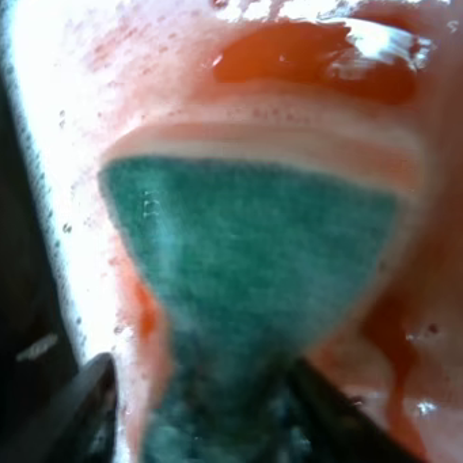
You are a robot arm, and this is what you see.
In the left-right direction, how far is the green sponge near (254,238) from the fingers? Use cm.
1.0 cm right
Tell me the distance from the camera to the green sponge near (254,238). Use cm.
7.6 cm
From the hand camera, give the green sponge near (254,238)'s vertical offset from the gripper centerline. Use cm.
3.6 cm up
